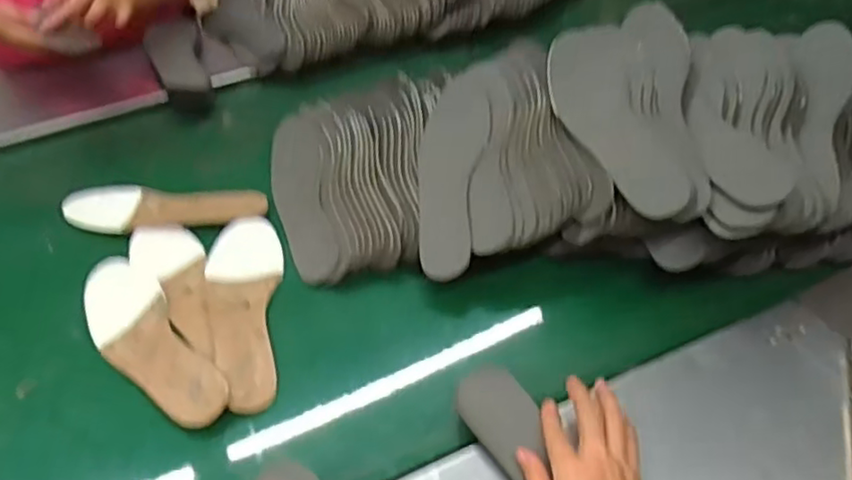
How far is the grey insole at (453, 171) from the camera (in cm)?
74.1
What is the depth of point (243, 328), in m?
0.685
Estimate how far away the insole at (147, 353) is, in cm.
66.6
